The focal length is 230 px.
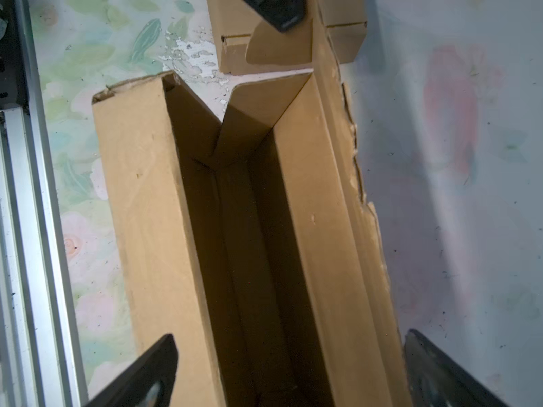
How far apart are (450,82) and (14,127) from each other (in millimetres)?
567

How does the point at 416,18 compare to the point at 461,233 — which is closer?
the point at 461,233

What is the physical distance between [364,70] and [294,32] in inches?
9.19

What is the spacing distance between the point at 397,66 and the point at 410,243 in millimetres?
223

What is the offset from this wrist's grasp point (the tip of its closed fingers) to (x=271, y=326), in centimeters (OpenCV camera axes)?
(-0.5, 8.5, 17.9)

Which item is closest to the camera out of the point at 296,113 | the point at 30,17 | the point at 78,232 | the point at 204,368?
the point at 204,368

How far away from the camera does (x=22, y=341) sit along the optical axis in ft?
0.941

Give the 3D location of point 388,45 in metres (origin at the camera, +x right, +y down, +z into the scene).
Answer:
(0.160, -0.200, 0.310)

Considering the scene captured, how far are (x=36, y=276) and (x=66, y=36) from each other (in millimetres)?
285

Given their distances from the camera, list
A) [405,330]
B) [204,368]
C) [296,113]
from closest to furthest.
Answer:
[204,368] < [296,113] < [405,330]

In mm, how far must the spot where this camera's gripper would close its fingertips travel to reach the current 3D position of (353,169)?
85

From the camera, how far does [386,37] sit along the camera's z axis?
0.311m

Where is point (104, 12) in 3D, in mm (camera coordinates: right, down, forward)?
(-215, -232, 325)

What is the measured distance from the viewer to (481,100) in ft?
0.981

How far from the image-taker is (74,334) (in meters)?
0.286

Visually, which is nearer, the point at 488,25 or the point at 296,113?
the point at 296,113

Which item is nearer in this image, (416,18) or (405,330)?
(405,330)

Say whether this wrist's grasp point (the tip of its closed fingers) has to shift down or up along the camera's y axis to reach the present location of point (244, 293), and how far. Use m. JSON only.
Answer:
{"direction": "down", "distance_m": 0.048}

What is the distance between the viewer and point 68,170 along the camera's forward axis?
306 mm

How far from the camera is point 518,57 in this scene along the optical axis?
303 millimetres

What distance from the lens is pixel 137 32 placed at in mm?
321

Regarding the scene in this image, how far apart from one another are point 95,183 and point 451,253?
1.511ft

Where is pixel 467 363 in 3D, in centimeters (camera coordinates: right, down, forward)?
(24.9, 19.0, 26.7)

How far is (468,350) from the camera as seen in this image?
0.268 m

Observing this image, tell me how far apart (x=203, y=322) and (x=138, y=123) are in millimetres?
111

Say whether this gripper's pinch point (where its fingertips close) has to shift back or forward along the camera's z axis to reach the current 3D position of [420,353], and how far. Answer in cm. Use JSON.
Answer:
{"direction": "back", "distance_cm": 1.7}

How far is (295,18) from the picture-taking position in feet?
0.371
